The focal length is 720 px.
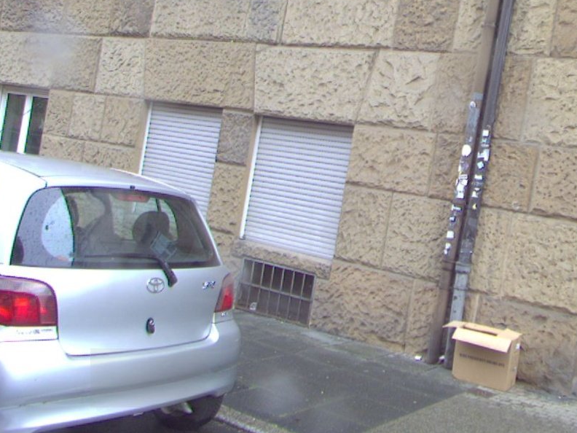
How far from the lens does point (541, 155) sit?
6217 millimetres

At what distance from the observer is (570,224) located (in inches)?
236

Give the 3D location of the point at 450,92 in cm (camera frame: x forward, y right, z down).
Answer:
(682, 158, -115)

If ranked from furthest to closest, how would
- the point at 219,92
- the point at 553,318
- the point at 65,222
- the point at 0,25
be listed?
the point at 0,25, the point at 219,92, the point at 553,318, the point at 65,222

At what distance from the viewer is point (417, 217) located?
6942 mm

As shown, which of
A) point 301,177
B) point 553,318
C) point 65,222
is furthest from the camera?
point 301,177

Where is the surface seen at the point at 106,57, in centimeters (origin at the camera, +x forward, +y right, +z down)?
(1011, -241, -206)

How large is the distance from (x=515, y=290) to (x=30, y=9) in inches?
333

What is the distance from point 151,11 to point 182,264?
20.7 feet

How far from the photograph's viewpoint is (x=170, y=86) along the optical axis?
9294 millimetres

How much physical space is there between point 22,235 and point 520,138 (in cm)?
446

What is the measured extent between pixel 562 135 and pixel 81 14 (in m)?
7.19

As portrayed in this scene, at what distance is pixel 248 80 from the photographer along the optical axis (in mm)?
8464

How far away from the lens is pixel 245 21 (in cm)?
853

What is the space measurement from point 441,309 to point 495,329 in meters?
0.55

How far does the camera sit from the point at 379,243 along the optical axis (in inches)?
284

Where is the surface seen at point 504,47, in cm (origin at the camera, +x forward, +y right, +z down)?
(637, 199, -150)

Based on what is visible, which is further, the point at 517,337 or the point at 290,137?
the point at 290,137

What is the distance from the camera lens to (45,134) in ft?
42.9

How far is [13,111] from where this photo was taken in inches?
475

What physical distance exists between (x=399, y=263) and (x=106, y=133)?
15.6 feet

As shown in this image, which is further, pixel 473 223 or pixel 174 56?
pixel 174 56

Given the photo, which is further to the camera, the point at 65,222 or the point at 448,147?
the point at 448,147
